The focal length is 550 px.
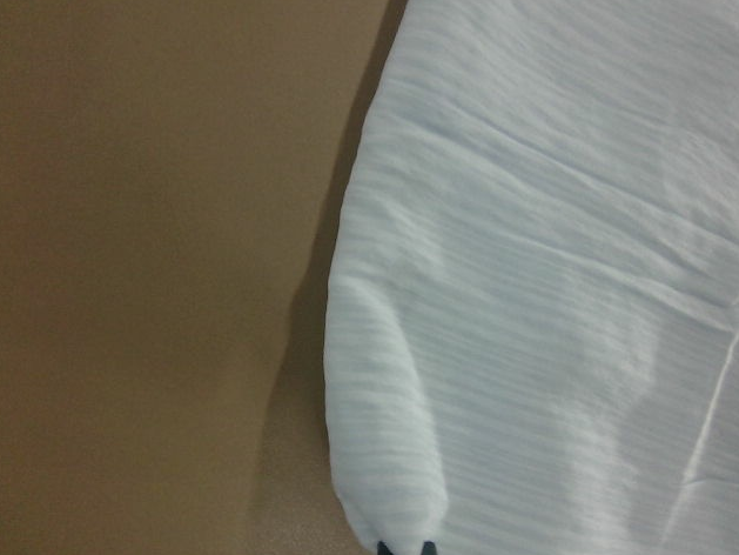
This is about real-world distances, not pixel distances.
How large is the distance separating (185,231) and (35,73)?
59mm

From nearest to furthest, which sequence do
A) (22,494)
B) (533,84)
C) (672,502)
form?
(22,494), (533,84), (672,502)

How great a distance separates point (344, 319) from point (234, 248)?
40 mm

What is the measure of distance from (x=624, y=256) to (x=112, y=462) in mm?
184

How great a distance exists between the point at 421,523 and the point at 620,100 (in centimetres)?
15.8

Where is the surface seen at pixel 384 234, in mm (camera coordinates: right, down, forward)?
(5, -14, 176)

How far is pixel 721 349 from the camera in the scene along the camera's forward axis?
212mm

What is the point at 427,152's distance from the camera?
179 millimetres

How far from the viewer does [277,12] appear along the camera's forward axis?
168mm

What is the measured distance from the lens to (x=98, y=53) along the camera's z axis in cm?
15.6

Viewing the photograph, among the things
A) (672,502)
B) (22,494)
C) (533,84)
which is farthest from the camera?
(672,502)

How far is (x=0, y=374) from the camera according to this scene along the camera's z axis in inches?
6.07

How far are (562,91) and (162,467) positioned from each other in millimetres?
180

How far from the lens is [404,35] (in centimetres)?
17.5

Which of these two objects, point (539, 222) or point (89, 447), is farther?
point (539, 222)

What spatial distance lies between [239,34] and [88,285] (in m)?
0.09

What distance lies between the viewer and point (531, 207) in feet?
0.62

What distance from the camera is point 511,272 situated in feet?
0.62

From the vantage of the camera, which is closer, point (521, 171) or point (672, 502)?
point (521, 171)

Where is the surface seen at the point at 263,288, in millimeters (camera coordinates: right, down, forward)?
(-33, 3, 171)

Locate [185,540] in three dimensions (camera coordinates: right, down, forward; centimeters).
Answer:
(-5.7, 8.1, 16.8)

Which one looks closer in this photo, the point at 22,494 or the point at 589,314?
the point at 22,494

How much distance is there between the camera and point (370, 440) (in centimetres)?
15.6
